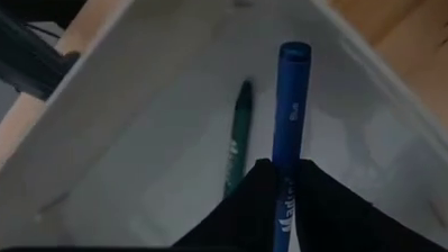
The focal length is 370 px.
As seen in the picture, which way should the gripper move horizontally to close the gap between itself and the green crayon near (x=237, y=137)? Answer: left
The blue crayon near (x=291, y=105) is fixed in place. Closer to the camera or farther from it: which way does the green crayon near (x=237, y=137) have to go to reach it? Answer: closer
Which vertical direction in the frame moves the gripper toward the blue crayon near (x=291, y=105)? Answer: up
